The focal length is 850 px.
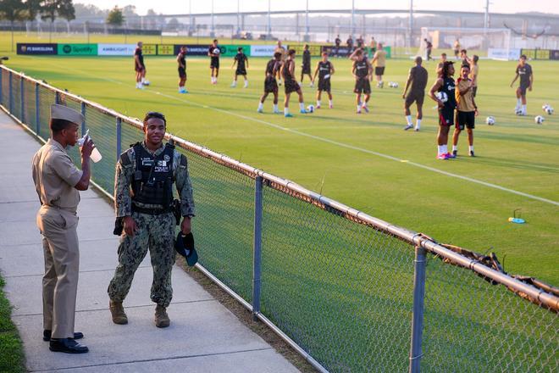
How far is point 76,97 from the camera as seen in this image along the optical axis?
15047 millimetres

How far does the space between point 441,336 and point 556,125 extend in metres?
19.4

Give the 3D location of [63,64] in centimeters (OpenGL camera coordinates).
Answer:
(-1329, 752, -5238)

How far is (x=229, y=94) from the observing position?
33.3 m

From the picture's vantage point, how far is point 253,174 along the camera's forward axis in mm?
7645

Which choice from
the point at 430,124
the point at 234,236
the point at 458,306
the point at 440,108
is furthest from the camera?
the point at 430,124

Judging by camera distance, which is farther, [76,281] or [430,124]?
[430,124]

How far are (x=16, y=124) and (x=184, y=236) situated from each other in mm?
17303

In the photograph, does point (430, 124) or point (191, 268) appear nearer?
point (191, 268)

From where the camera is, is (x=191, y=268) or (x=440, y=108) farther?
(x=440, y=108)

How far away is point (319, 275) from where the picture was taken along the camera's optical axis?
8.40 meters

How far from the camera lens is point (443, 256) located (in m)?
5.02

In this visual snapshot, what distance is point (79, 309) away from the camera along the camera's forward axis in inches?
311

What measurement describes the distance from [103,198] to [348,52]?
5798 centimetres

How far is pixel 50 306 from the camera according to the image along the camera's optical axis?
6930 millimetres

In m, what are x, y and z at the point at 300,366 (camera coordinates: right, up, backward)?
(0.16, -1.41, -6.67)

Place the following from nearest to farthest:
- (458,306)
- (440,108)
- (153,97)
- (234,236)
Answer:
1. (458,306)
2. (234,236)
3. (440,108)
4. (153,97)

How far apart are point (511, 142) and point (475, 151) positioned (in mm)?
2050

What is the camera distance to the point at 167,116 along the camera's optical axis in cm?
2491

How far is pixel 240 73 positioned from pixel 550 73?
2410cm

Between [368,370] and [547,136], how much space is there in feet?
57.2

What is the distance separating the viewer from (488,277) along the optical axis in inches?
184

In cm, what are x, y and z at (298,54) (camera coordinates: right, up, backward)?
(158, 1092, -7069)
